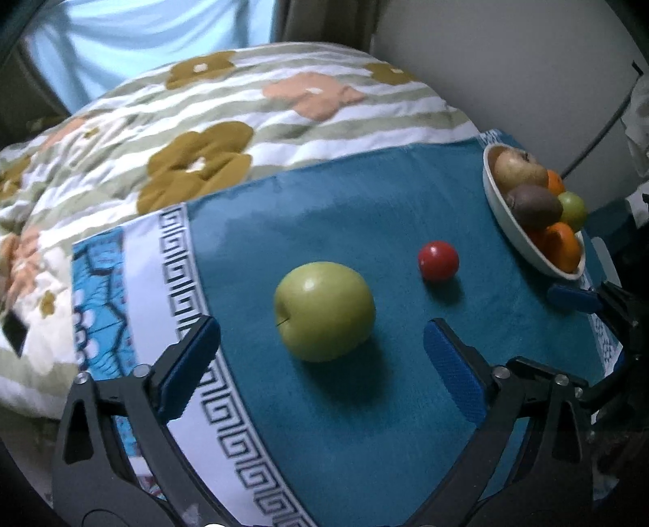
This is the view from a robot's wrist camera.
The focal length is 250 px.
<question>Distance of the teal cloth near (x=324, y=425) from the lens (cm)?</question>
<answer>12.3</answer>
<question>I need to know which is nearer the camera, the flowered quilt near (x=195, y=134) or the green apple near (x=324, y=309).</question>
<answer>green apple</answer>
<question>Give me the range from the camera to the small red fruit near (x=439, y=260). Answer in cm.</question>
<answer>16.1</answer>
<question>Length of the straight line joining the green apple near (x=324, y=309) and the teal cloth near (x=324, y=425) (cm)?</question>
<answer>8.0</answer>
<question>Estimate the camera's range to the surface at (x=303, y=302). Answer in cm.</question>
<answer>11.1</answer>
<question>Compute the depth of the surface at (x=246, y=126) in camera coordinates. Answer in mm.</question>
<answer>508</answer>
